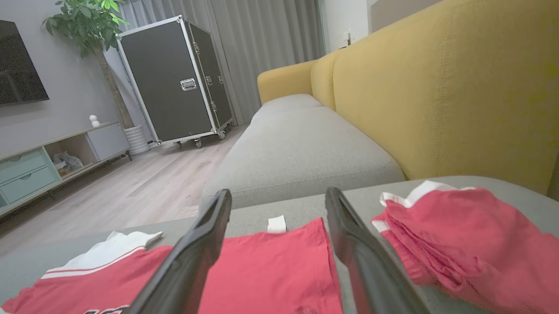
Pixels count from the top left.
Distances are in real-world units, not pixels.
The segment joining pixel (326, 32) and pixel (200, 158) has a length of 2.21m.
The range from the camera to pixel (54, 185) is 1.84m.
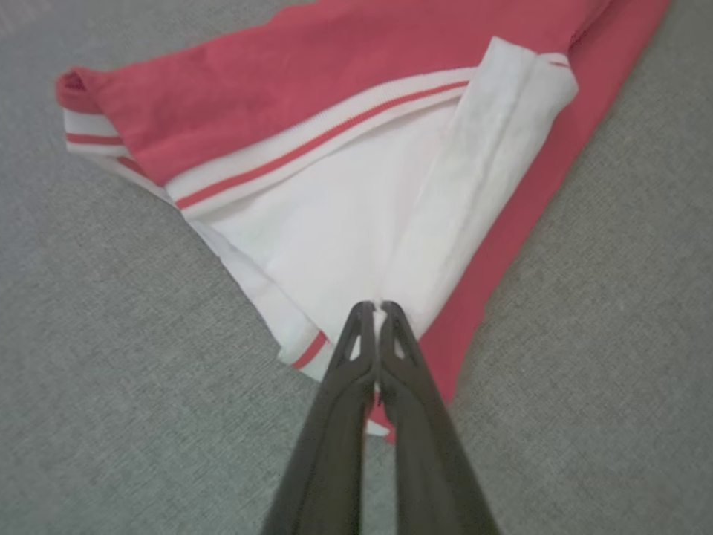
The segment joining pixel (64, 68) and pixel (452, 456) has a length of 0.25m.
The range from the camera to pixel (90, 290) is 0.15m.
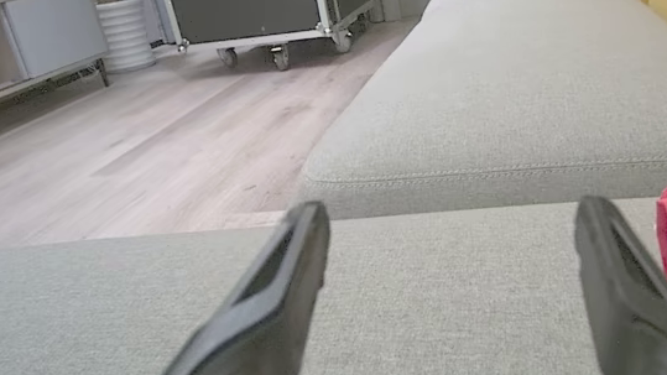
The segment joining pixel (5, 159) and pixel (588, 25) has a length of 2.01m.
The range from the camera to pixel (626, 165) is 0.56m.
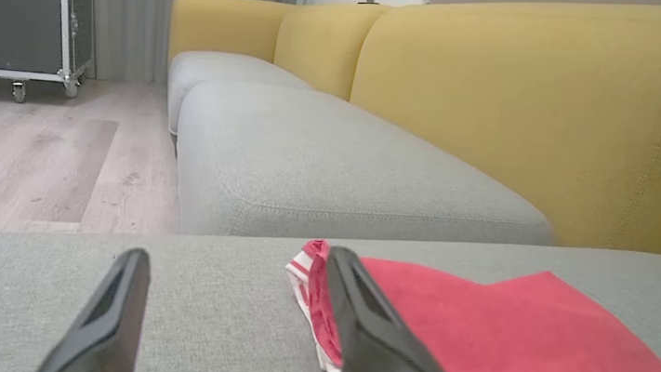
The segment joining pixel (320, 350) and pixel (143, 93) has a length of 3.02m.
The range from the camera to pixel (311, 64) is 2.10m.
